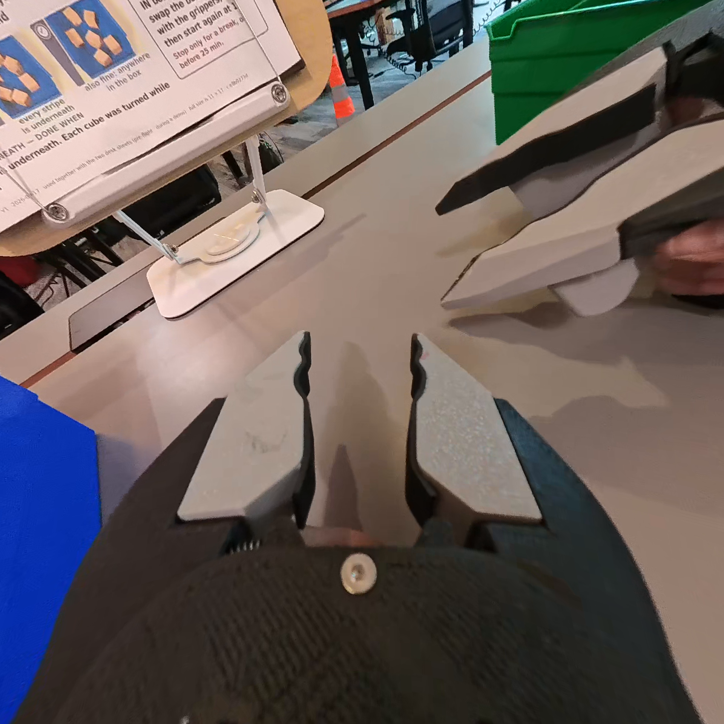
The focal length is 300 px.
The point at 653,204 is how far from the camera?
It's about 9.2 centimeters away.

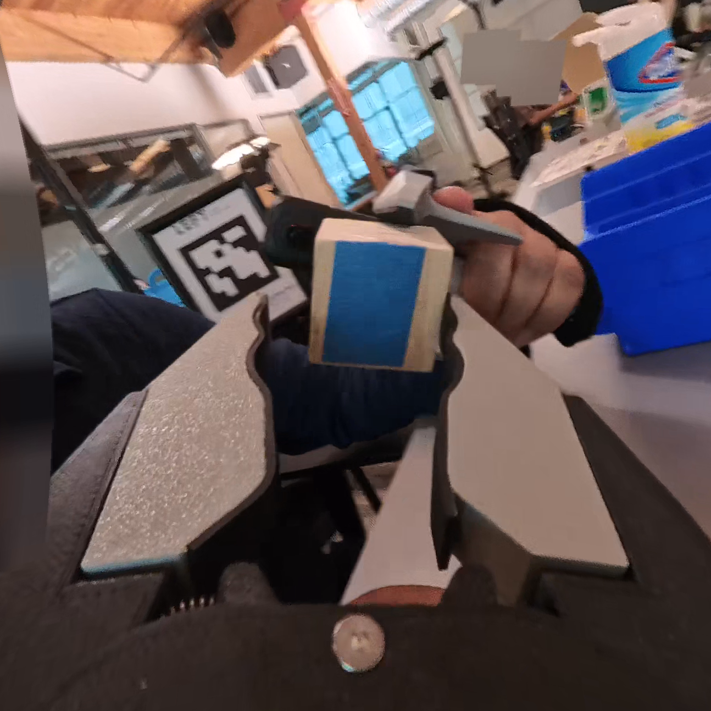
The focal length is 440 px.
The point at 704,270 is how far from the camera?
It's about 27.3 centimeters away.

